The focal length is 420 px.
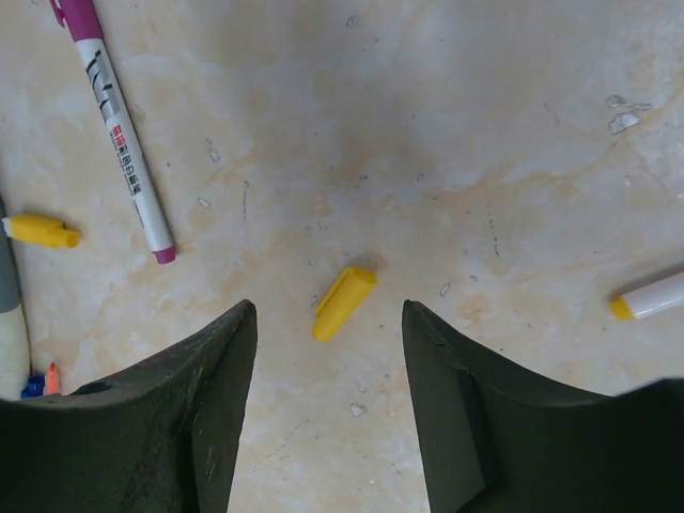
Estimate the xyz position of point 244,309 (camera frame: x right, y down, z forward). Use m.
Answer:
(-0.032, 0.016, 0.139)

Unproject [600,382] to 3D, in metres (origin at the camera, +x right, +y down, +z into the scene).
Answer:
(0.108, 0.051, 0.173)

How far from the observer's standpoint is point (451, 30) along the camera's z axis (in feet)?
0.454

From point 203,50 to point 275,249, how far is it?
0.087m

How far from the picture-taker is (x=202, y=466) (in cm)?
8.8

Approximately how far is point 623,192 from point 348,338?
0.413ft

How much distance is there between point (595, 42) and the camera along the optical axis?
12.9cm

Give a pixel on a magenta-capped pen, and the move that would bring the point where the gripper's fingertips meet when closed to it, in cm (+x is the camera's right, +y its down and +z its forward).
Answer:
[115, 123], offset (-9.4, -7.9, 3.0)

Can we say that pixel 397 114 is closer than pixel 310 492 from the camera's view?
Yes

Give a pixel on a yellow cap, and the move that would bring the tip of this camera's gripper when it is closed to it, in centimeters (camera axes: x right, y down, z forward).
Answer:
[344, 304], offset (0.5, -0.1, 3.3)

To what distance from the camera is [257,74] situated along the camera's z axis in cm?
16.3

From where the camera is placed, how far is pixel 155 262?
0.217m

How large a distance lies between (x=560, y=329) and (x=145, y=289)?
8.04 inches

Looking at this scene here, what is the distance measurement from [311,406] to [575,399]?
17.6cm

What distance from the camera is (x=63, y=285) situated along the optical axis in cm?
24.6

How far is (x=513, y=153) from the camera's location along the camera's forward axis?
148mm

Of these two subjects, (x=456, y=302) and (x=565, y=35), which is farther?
(x=456, y=302)

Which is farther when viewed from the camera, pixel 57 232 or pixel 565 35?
pixel 57 232

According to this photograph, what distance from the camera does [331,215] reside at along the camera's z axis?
17.8 cm
